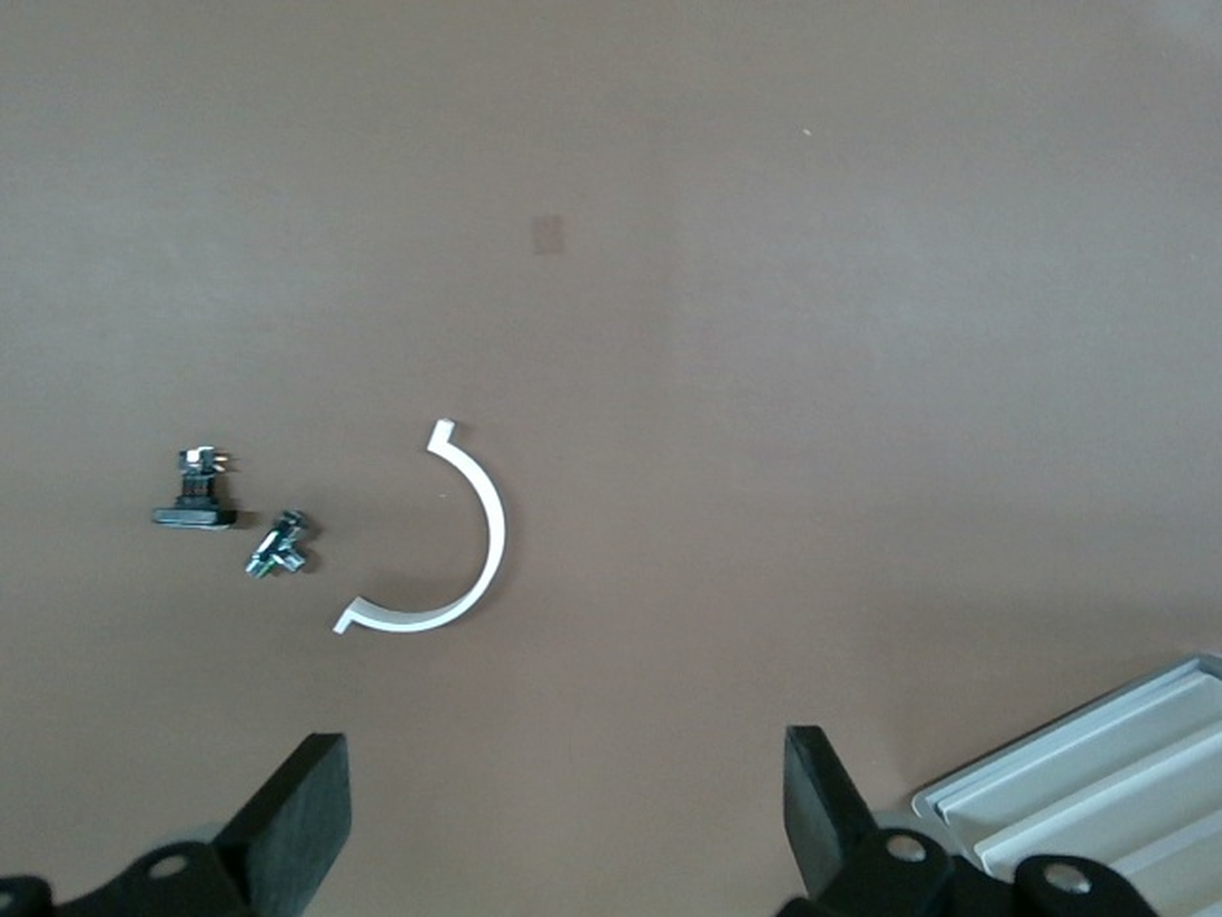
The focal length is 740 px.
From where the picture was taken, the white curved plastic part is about 605 millimetres away.
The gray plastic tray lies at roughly 599 millimetres from the camera.
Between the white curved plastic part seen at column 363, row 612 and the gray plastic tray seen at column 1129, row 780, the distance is 641 millimetres.
